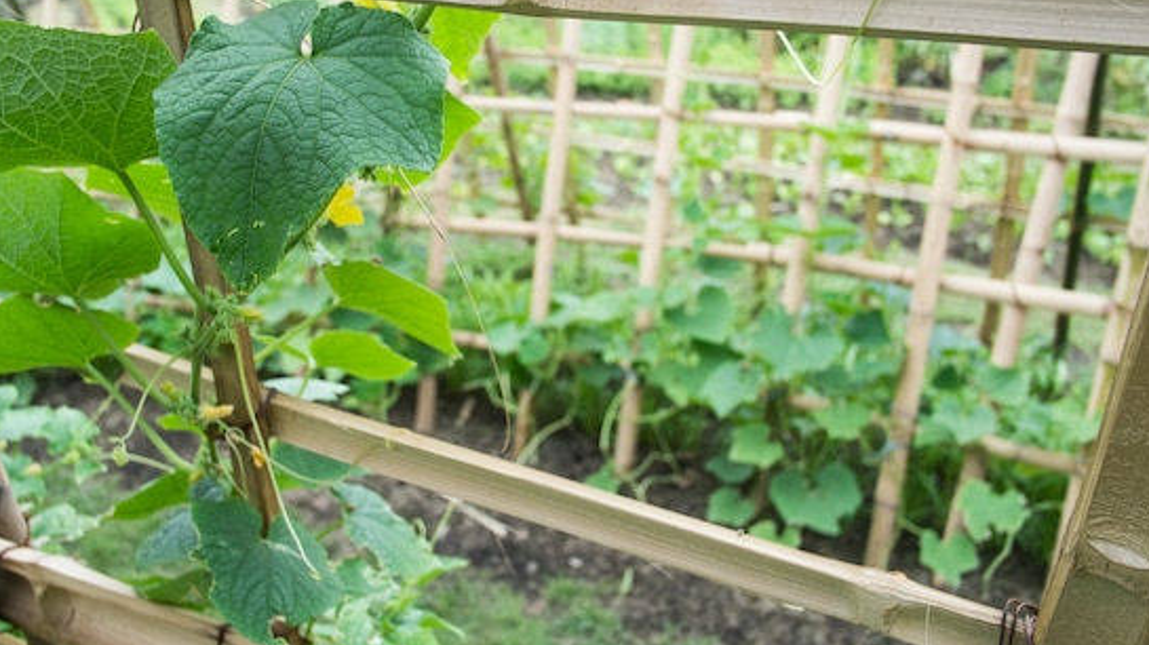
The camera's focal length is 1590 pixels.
Farther one, pixel (557, 496) or the vertical bamboo stake at (658, 194)?
Answer:
the vertical bamboo stake at (658, 194)
distance from camera to the bamboo pole at (551, 209)? No need to be exact.
Answer:
321 cm
Find the depth of the dry bamboo cane at (1010, 190). No need to be exact.
Answer:
301 cm
Camera distance of pixel (894, 397)? No need to be exact.
Answer:
287 cm
